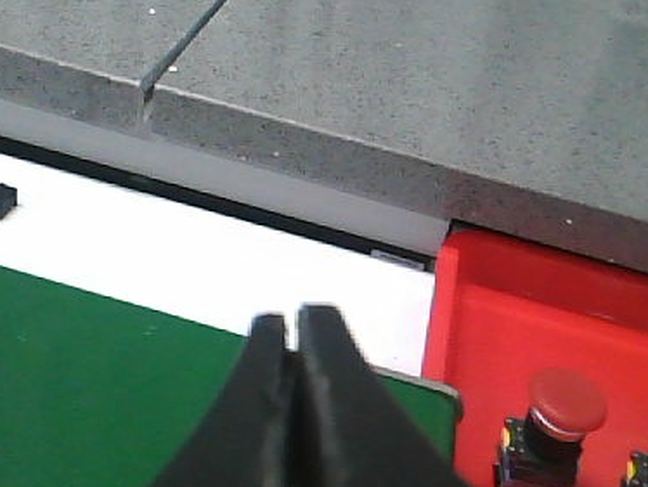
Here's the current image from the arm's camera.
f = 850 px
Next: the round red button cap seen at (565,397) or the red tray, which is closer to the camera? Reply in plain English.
Depth-wise, of the round red button cap seen at (565,397) and the red tray, the nearer is the round red button cap.

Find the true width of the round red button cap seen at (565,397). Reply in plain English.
The real width of the round red button cap seen at (565,397) is roughly 1.5 inches.

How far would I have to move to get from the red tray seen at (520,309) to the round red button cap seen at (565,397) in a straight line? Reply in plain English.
From the red tray seen at (520,309) to the round red button cap seen at (565,397) it is 6.6 inches.

